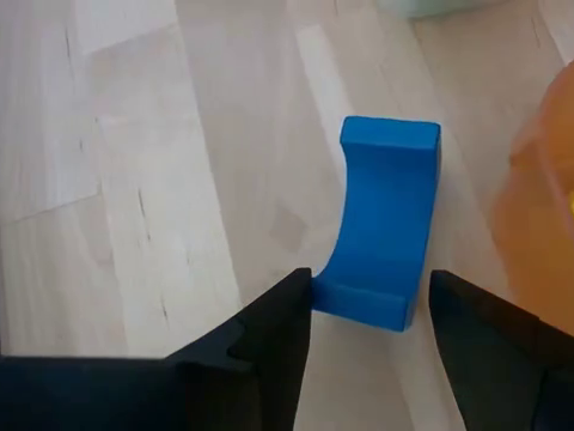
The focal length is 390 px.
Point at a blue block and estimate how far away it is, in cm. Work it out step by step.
Location: (368, 281)
Opposite edges: (359, 321), (397, 119)
Size in the image = sqrt((397 - 359)^2 + (321 - 119)^2) = 206 px
Physical size: about 5.5 cm
Depth = focal length * physical size / size in the image = 390 * 5.5 / 206 = 10.4 cm
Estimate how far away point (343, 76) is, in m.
0.143
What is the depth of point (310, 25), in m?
0.148
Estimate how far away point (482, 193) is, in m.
0.129
